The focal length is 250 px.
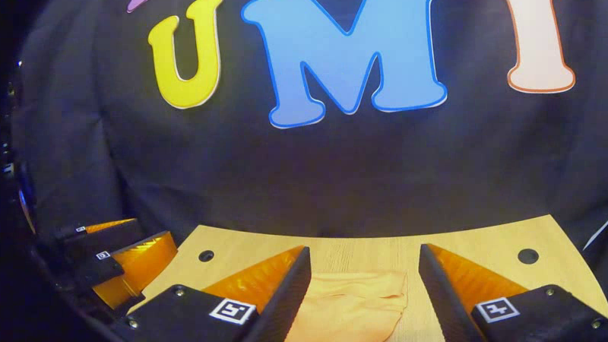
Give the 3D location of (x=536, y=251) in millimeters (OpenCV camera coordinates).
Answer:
(497, 235, 334)

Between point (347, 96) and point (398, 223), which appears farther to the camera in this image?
point (398, 223)

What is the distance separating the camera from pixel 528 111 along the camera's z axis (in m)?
0.309

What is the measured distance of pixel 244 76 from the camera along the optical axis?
46.8cm

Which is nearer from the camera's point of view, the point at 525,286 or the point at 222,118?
the point at 525,286

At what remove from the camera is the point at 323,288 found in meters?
0.474

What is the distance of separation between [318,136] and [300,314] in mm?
415

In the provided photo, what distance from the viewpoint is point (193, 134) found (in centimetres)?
59.7

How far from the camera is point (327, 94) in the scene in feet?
1.428

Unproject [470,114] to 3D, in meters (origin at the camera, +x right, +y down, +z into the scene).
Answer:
(0.306, -0.117, 0.363)

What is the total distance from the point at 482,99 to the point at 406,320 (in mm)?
499

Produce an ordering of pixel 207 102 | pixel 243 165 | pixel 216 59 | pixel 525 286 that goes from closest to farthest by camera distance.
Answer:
pixel 525 286 → pixel 216 59 → pixel 207 102 → pixel 243 165

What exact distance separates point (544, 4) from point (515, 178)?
1.487 feet

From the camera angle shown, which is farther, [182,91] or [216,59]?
[182,91]

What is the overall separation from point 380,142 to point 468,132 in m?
0.179

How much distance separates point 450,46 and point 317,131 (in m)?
0.318

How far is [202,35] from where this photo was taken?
1.467 ft

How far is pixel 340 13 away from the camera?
1.130 ft

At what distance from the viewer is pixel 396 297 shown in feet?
1.330

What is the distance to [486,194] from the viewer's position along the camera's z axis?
0.435 meters

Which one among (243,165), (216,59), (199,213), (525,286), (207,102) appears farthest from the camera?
(199,213)

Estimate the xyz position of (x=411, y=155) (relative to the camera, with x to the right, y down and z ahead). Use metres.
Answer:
(0.212, -0.033, 0.449)

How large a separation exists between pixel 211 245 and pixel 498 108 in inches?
33.47
